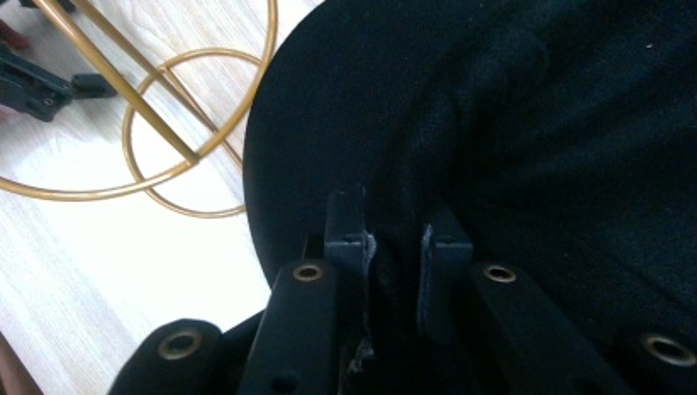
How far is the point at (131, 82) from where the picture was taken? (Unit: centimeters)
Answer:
About 34.3 cm from the camera.
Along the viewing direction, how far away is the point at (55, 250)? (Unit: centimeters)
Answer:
Its depth is about 31.6 cm.
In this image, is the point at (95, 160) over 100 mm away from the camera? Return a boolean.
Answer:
True
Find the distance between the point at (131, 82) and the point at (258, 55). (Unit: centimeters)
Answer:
Around 12.2 cm.
